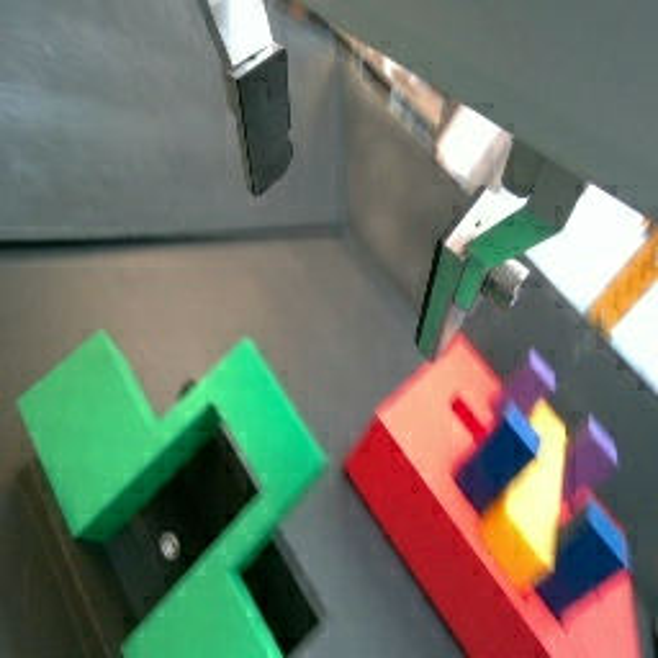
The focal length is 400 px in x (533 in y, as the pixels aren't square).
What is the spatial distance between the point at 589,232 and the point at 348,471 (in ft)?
2.48

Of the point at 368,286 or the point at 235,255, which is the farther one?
the point at 368,286

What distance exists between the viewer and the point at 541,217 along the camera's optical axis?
96 mm

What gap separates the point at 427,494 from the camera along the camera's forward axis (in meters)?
0.29

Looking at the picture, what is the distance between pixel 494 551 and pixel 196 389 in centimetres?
22.2

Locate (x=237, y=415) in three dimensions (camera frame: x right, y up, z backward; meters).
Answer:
(-0.040, -0.031, -0.190)

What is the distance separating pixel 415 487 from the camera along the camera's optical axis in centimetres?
29.3

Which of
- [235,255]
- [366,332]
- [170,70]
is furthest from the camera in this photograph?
[366,332]

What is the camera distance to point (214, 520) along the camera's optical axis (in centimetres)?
22.6

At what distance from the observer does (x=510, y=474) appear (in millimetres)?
287

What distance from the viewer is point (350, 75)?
1.990ft

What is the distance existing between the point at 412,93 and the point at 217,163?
119.5 cm

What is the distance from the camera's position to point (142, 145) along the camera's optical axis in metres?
0.35

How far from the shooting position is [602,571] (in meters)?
0.26

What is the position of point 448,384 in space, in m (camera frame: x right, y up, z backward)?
(0.126, -0.041, -0.397)

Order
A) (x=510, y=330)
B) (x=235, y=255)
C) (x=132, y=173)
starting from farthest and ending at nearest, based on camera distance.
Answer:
(x=510, y=330) → (x=235, y=255) → (x=132, y=173)

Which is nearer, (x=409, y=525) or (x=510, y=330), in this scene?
(x=409, y=525)

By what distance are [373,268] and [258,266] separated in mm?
231

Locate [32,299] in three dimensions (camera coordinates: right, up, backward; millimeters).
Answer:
(-190, 14, -261)

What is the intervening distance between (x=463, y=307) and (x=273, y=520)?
4.24 inches

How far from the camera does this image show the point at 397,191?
1.918ft

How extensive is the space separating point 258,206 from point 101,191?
0.18 metres

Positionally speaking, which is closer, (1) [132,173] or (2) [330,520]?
(2) [330,520]
